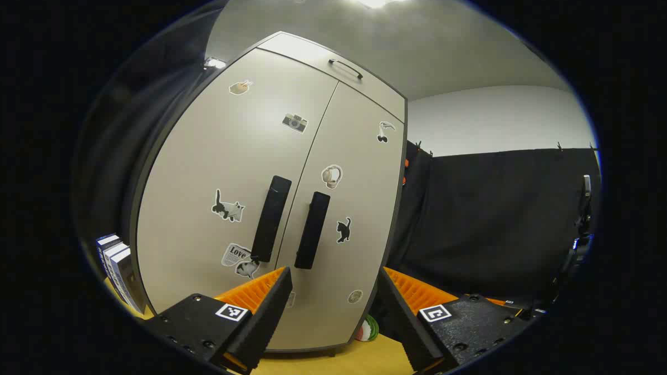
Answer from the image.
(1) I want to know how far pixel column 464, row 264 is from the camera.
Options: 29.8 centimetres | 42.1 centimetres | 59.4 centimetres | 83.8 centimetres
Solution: 83.8 centimetres
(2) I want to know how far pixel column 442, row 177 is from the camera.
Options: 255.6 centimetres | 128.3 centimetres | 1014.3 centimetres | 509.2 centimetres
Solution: 128.3 centimetres
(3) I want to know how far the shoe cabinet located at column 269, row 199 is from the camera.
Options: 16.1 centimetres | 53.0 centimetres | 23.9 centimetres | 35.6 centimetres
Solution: 23.9 centimetres
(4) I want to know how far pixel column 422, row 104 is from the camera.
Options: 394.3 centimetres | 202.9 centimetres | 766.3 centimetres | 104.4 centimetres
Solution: 202.9 centimetres
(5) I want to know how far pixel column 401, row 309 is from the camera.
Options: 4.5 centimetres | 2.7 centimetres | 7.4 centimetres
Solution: 7.4 centimetres
